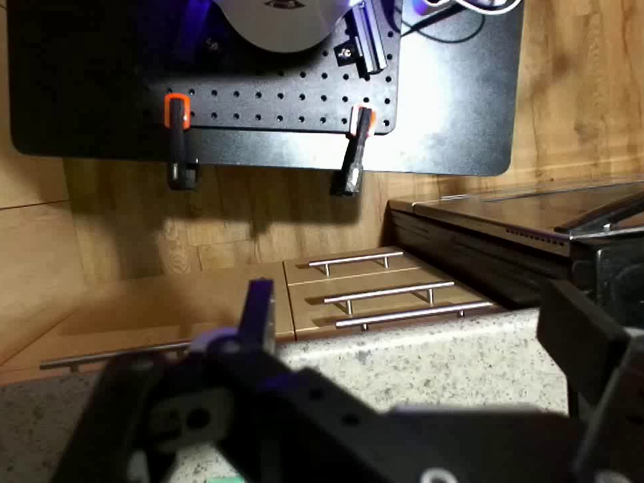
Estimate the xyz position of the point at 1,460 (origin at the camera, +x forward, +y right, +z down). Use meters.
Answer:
(0.500, -0.329, 0.225)

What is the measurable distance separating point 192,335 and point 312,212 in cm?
69.3

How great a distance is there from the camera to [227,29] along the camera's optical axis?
1.773 ft

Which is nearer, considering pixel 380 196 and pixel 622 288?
pixel 622 288

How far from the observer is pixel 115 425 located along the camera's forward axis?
0.291ft

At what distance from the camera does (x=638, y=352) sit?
0.114 meters

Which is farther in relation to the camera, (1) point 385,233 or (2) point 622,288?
(1) point 385,233

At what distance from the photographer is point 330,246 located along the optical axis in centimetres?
132.8

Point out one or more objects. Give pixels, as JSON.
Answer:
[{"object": "green box", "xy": [225, 481]}]

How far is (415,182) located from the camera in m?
1.335

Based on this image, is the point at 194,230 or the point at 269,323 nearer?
the point at 269,323

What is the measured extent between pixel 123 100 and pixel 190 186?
0.379 feet

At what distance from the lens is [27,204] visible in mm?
966

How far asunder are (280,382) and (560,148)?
1.485 m

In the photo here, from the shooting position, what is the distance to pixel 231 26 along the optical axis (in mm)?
543

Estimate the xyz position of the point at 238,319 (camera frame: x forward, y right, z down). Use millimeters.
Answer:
(735, -126, 117)

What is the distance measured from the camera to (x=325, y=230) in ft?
4.338

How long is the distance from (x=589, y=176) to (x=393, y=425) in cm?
153.5
